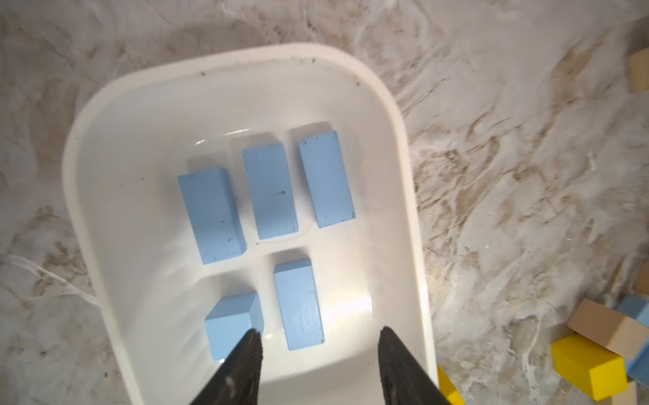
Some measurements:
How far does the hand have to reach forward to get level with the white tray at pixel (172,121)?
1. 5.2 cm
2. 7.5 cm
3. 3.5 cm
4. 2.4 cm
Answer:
2
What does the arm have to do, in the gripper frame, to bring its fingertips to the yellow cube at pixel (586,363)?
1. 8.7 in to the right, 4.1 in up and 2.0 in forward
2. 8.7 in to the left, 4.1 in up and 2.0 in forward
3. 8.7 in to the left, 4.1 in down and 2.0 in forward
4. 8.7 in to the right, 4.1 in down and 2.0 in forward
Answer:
4
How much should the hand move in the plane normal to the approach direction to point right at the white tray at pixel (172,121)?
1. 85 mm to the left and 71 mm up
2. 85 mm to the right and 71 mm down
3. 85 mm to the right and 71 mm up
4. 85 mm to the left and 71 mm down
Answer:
1
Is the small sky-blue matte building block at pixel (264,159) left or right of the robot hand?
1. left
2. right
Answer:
1
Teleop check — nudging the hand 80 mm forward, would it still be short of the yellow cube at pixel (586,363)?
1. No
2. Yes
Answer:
1
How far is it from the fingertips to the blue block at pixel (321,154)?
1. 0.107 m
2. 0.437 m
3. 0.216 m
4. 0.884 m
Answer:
1
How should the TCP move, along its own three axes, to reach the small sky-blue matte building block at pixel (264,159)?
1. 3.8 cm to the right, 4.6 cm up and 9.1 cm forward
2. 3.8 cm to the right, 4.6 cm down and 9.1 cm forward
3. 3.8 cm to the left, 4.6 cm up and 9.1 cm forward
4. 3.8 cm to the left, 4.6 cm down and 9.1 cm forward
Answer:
3
